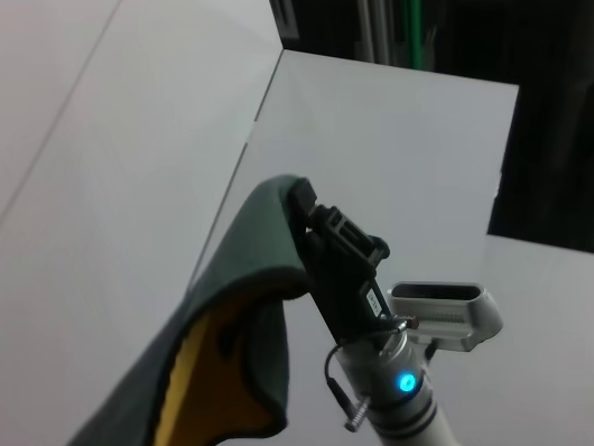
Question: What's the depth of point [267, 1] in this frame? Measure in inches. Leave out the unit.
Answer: 42.1

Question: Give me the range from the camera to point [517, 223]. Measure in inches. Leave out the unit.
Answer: 173.9

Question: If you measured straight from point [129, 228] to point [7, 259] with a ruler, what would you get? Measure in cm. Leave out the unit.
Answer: 20.2

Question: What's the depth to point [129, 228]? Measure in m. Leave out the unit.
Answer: 0.815

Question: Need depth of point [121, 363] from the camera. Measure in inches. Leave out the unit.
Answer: 33.1

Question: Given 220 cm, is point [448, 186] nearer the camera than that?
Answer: Yes

